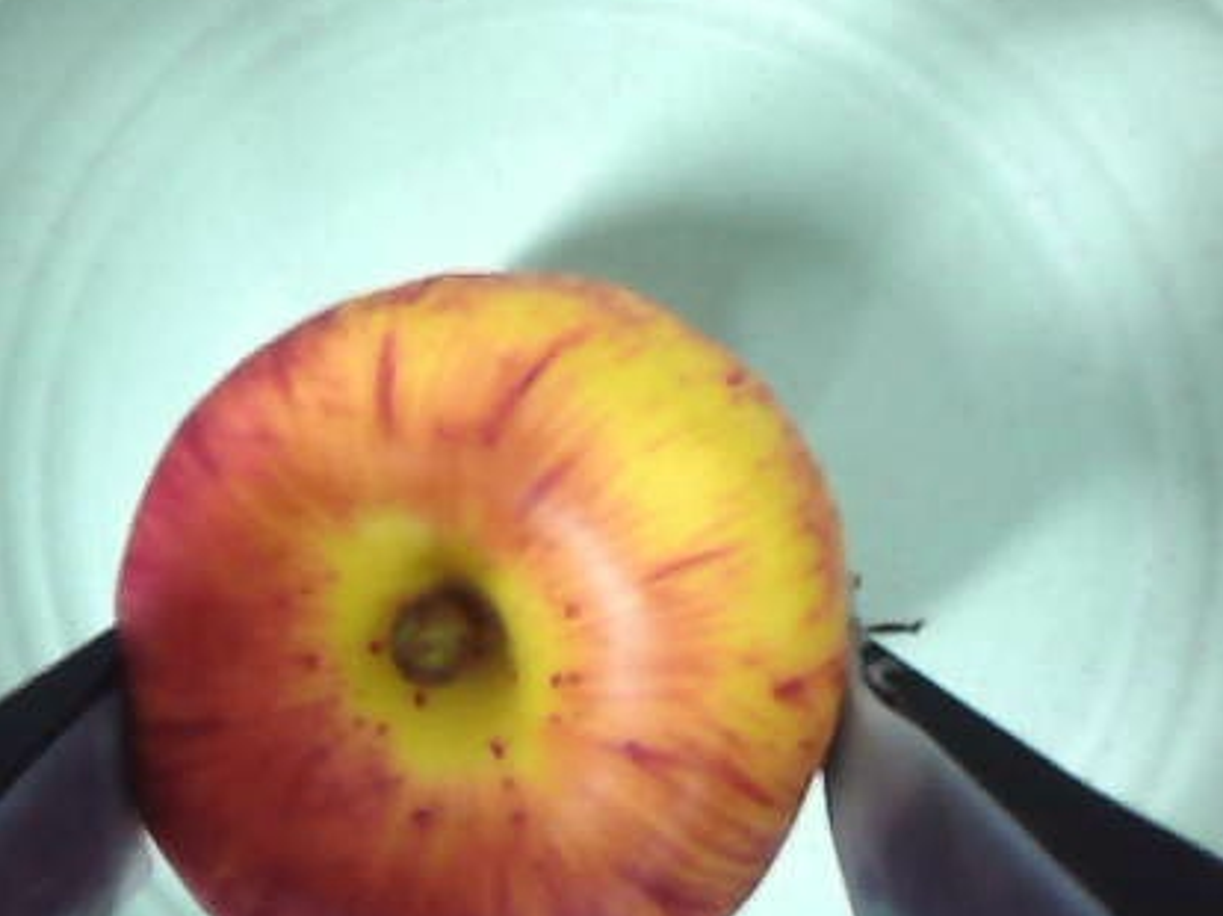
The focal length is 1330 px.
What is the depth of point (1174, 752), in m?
0.16
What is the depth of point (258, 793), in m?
0.11
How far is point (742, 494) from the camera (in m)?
0.11
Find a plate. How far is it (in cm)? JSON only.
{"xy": [719, 7], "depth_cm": 16.7}
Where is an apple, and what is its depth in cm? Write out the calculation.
Position in the image: (482, 580)
Opposite edges: (128, 672), (847, 613)
Size in pixels = √((847 − 128)² + (672 − 613)²) = 721 px
Actual size ≈ 6.2 cm
Distance from the camera = focal length × actual size ÷ size in pixels = 1330 × 6.2 ÷ 721 = 11.4 cm
